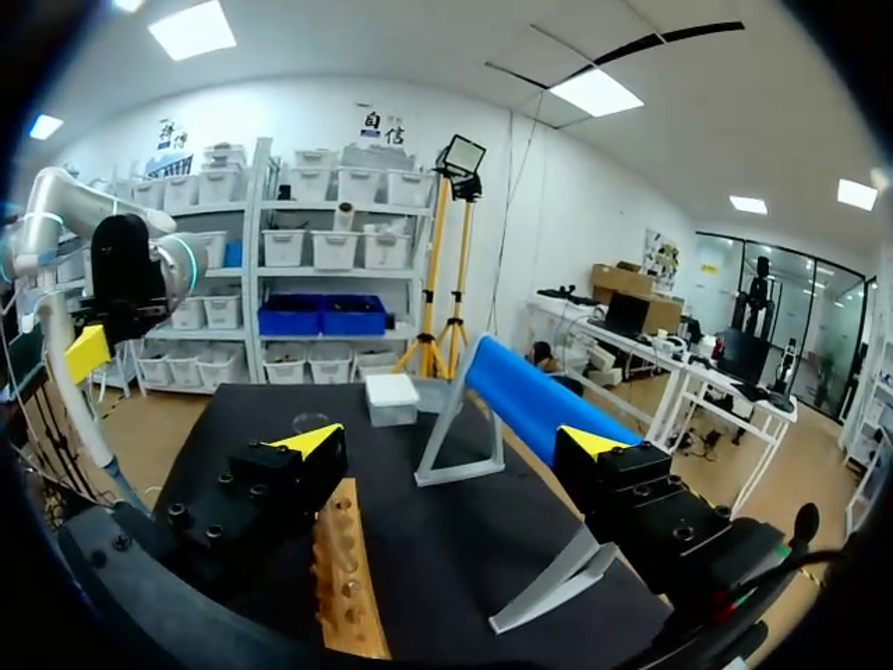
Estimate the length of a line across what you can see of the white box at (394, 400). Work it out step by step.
True size ≈ 10.6 cm
Opposite edges: (367, 400), (417, 400)
Apparent size = 417 - 367 = 50 px
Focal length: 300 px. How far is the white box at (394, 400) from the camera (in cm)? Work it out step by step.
Distance = focal length · true size / apparent size = 300 · 10.6 / 50 = 63.6 cm
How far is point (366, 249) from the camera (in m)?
1.727
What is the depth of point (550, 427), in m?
0.250
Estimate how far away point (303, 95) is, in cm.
162.2
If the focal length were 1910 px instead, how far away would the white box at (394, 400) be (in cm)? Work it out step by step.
Distance = focal length · true size / apparent size = 1910 · 10.6 / 50 = 404.9 cm
